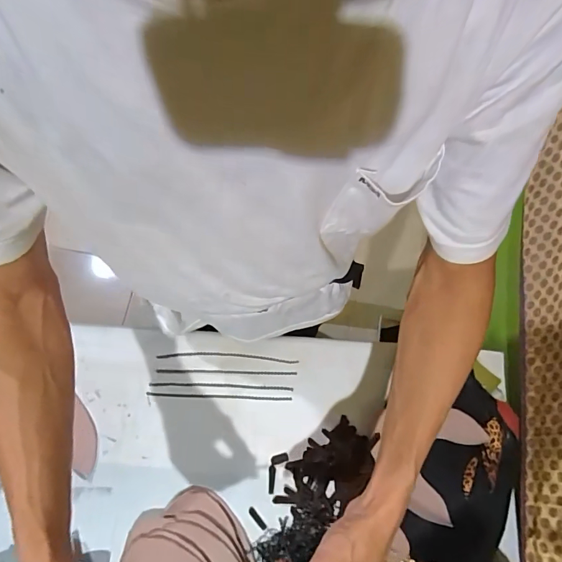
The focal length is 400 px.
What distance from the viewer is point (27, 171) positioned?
270mm

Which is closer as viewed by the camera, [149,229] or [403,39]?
[403,39]

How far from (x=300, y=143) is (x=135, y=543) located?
2.080ft

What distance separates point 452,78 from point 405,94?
0.028 meters

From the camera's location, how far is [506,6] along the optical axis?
0.200 m

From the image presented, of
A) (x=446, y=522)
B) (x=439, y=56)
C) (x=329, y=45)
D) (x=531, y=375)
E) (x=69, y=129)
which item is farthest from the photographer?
(x=531, y=375)

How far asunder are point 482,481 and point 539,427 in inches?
7.31

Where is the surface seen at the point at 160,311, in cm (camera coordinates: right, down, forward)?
(-17.6, 4.5, 59.1)

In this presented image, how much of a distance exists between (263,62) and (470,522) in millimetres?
682

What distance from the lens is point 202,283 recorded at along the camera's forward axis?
423 millimetres

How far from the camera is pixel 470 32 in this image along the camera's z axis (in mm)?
207

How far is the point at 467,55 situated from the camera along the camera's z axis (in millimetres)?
216

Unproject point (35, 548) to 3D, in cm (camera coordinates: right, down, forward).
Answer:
(-18.1, 19.7, 29.7)

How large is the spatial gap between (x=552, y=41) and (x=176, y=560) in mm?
724

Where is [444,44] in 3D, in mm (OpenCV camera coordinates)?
(85, -123, 209)

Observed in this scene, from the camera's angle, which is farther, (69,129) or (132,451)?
(132,451)

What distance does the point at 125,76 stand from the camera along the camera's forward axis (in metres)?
0.200

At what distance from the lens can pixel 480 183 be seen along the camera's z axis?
0.285 metres

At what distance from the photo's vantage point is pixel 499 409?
26.30 inches

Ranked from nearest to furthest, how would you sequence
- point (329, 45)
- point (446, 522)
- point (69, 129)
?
1. point (329, 45)
2. point (69, 129)
3. point (446, 522)

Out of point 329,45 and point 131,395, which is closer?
point 329,45

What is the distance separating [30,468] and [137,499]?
1.211 ft

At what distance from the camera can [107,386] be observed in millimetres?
662
